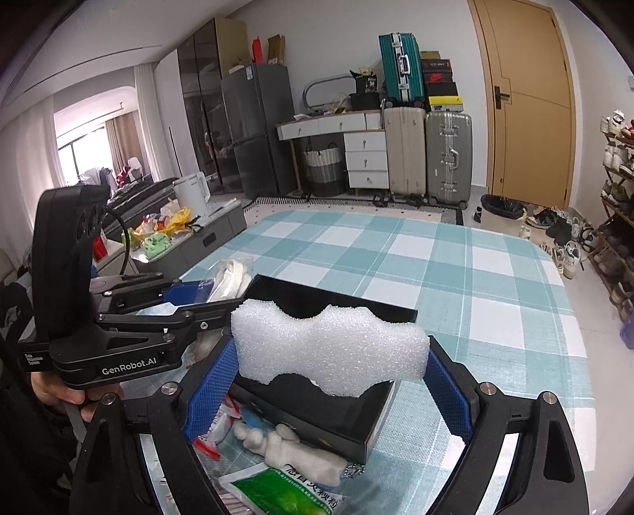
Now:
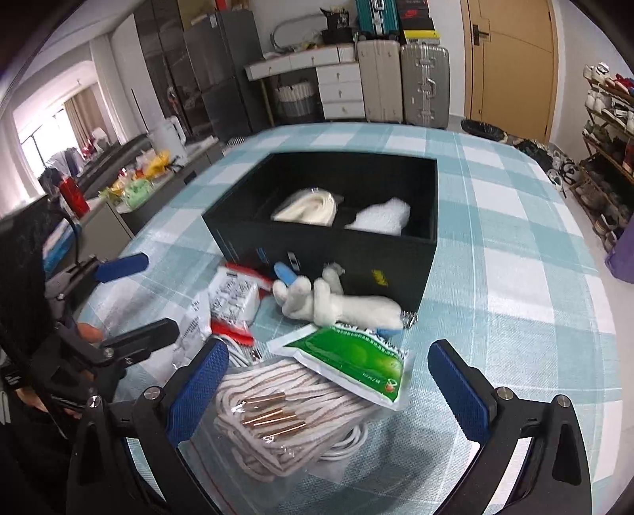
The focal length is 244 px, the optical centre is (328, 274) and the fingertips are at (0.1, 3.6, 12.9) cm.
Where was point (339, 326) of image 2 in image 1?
[285, 470]
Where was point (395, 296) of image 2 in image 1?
[342, 453]
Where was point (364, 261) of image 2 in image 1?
[311, 431]
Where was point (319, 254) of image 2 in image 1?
[276, 413]
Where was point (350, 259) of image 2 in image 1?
[300, 426]
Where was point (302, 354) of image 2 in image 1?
[241, 495]
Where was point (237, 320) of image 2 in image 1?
[208, 439]
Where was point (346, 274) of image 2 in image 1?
[298, 430]
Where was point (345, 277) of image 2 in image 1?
[298, 431]
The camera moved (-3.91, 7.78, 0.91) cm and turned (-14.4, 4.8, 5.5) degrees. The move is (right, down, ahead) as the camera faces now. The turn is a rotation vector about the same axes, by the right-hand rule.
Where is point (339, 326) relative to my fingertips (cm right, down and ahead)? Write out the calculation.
Same point in image 1: (285, 470)
Lens distortion: too large to triangulate
Estimated depth ~ 15.5 cm
Right of the camera = (x - centre x) * depth / focal length = (339 - 328) * 15.5 / 244 = 0.7 cm
Down from the camera = (y - centre y) * depth / focal length = (326 - 274) * 15.5 / 244 = 3.3 cm
From the fingertips = (right, down, depth) - fingertips = (0.7, 3.3, 15.5) - (0.1, 3.6, 12.9) = (0.6, -0.3, 2.6) cm
Between the fingers? no
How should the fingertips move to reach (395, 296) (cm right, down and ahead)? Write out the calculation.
Same point in image 1: (342, 453)
Lens distortion: too large to triangulate
Estimated depth ~ 16.7 cm
Right of the camera = (x - centre x) * depth / focal length = (395 - 328) * 16.7 / 244 = 4.6 cm
Down from the camera = (y - centre y) * depth / focal length = (296 - 274) * 16.7 / 244 = 1.5 cm
From the fingertips = (right, down, depth) - fingertips = (4.6, 1.5, 16.7) - (0.1, 3.6, 12.9) = (4.5, -2.1, 3.8) cm
Between the fingers? no
